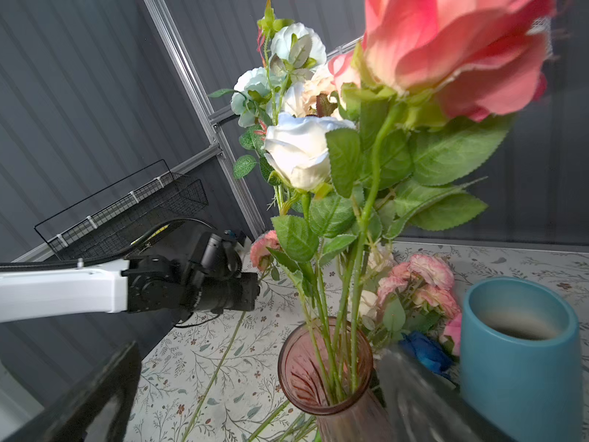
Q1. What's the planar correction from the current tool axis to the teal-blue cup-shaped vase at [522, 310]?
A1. You'd move 25.7 cm right and 9.9 cm down.

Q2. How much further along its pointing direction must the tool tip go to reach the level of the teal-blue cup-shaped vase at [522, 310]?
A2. Still 12.0 cm.

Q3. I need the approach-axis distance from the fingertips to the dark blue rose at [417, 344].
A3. 19.3 cm along the approach axis.

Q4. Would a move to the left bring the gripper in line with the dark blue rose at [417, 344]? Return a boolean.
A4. False

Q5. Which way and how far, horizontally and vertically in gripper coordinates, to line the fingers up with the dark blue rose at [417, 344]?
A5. The gripper should go 23.2 cm right and 24.0 cm down.

